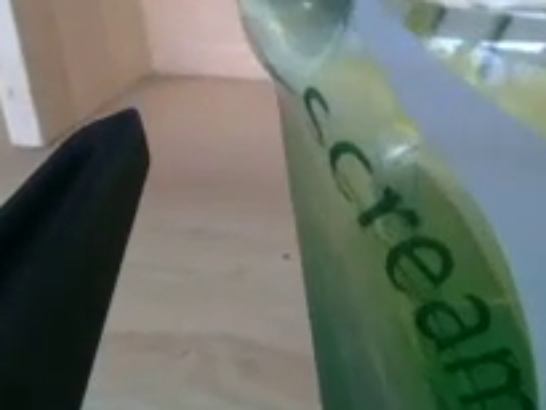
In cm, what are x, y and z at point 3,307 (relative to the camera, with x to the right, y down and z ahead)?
(-2.6, 1.0, 9.2)

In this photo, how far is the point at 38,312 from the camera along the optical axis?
0.307ft

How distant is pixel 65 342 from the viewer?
0.329 ft

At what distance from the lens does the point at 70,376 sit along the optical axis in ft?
0.334

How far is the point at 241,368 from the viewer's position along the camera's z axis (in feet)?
0.886

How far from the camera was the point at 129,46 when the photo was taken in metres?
0.493

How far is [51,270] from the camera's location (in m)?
0.097

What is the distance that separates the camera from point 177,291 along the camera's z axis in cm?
31.0

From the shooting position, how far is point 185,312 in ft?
0.979

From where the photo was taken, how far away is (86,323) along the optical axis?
106 millimetres
